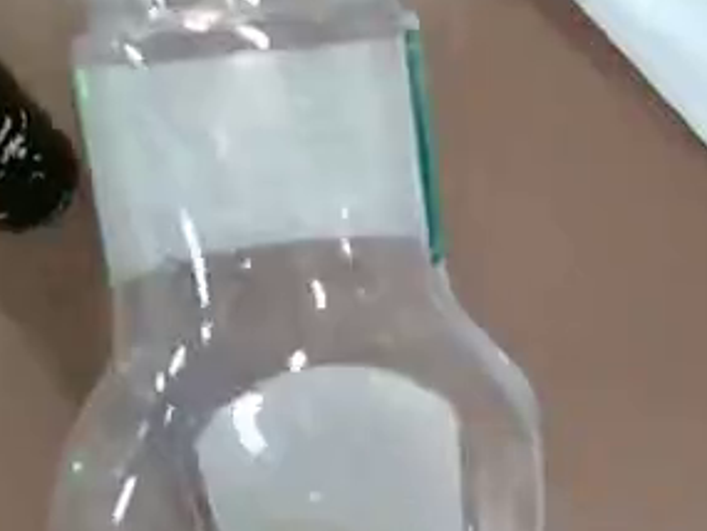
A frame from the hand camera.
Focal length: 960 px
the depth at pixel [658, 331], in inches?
Pixel [658, 331] sits about 23.7 in away.

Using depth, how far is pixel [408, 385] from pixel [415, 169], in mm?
approx 25 mm

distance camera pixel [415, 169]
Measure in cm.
Its depth is about 11.3 cm.

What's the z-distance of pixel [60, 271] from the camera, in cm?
67.0 cm, roughly.

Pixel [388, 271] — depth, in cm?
Close to 11.0 cm.

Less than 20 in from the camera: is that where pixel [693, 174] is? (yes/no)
No.

